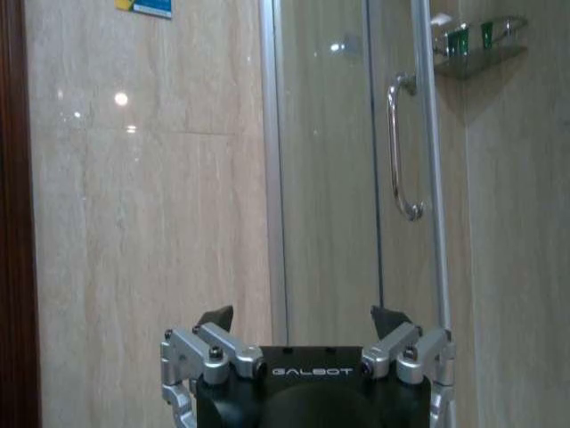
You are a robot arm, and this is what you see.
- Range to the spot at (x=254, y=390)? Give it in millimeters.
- roughly 125 millimeters
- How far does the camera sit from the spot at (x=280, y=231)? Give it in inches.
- roughly 30.9 inches
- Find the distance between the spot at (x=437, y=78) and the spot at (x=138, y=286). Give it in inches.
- roughly 44.3 inches
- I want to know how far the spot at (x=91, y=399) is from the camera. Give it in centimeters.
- roughly 63.4 centimeters
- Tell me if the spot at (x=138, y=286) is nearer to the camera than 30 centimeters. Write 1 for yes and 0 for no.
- 0
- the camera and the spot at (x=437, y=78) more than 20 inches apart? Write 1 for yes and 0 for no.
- 1
